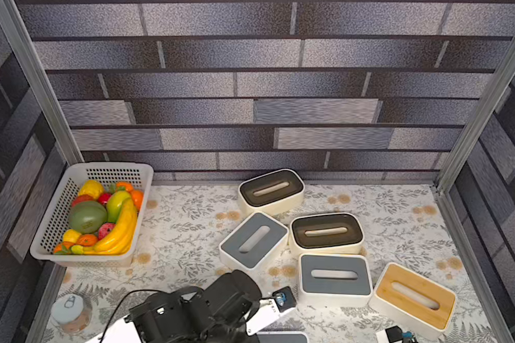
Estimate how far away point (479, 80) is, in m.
0.999
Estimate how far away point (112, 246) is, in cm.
97.8
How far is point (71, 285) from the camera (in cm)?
99.9
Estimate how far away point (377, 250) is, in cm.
107.4
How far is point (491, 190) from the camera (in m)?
1.040
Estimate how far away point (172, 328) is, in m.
0.464
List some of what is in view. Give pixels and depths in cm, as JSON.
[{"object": "green toy mango", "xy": [87, 216], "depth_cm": 103.0}, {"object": "white plastic fruit basket", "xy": [92, 215], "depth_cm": 104.1}, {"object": "yellow toy banana bunch", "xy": [117, 242], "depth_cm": 97.9}, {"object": "orange toy fruit", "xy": [136, 195], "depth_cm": 111.7}, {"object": "yellow-green toy pear", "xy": [116, 199], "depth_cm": 107.7}]
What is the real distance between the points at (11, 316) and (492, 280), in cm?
124.3
